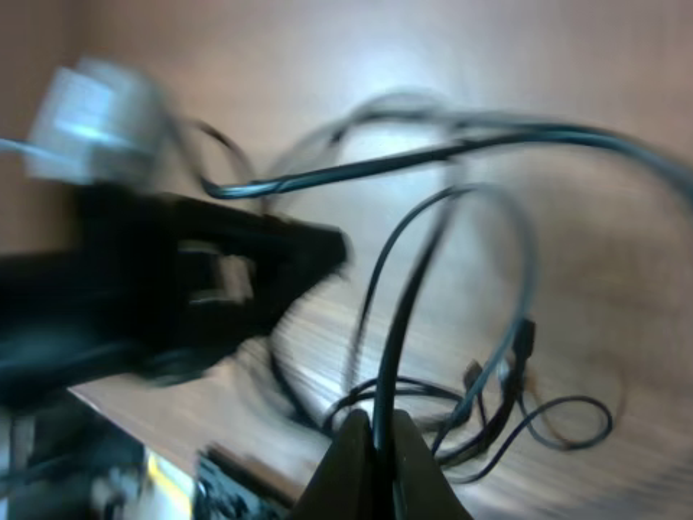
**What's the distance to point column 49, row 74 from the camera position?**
73.1 cm

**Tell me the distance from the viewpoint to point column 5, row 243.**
72.7 cm

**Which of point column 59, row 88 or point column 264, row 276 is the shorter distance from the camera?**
point column 264, row 276

